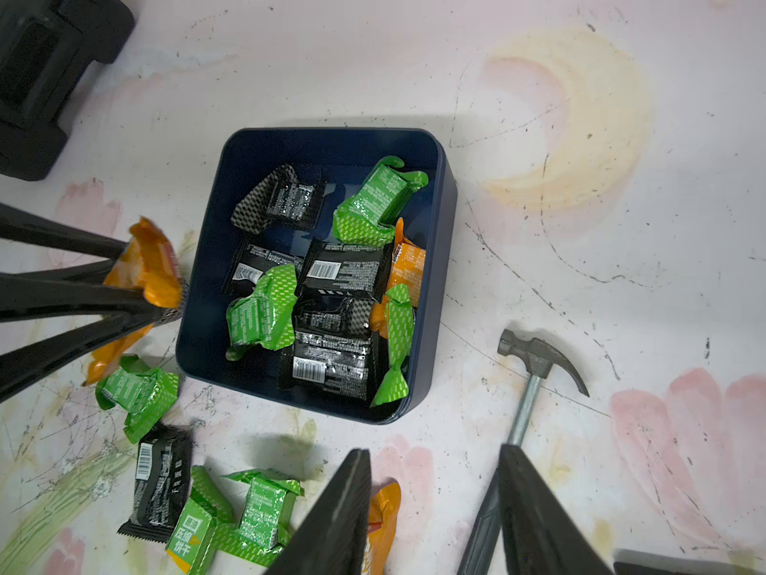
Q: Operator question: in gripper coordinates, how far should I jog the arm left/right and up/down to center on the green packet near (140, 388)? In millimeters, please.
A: The alignment correction needed for the green packet near (140, 388) in the tool frame is 268 millimeters to the left and 124 millimeters down.
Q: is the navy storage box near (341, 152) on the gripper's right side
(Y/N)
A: N
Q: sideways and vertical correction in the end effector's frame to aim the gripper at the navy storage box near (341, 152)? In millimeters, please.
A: Move the gripper 78 millimeters to the left and 58 millimeters up.
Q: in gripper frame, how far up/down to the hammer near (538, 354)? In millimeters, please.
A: In the gripper frame, the vertical correction needed to align with the hammer near (538, 354) is 52 millimeters down.
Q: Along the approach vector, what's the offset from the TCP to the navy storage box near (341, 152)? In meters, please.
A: About 0.23 meters, forward only.
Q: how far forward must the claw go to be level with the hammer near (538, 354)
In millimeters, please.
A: About 116 millimeters, forward only.
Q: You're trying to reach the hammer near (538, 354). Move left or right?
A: I'd say right.
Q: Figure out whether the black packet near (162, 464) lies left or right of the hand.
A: That's left.
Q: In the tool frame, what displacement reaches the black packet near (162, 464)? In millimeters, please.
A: Measured from the fingertips in the tool frame, the black packet near (162, 464) lies 230 millimeters to the left, 164 millimeters down and 116 millimeters forward.
